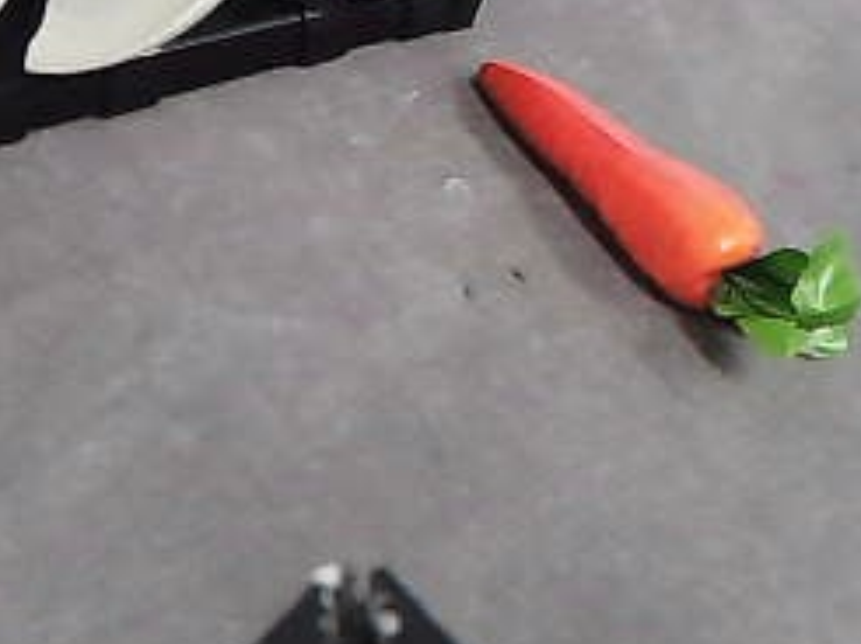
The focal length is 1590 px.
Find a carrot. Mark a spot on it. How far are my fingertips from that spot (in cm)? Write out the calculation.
Where the fingertips would meet: pixel (353, 624), depth ~ 13.3 cm
Carrot: pixel (684, 222), depth ~ 56.0 cm
Forward = object depth - fingertip depth = 56.0 - 13.3 = 42.7 cm
Right of the fingertips ~ 11.6 cm
Down from the fingertips ~ -5.6 cm
Distance = sqrt(forward**2 + right**2 + down**2) = sqrt(42.7**2 + 11.6**2 + (-5.6)**2) = 44.6 cm
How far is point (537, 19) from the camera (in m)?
0.689
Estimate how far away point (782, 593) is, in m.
0.495
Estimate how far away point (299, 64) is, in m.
0.614
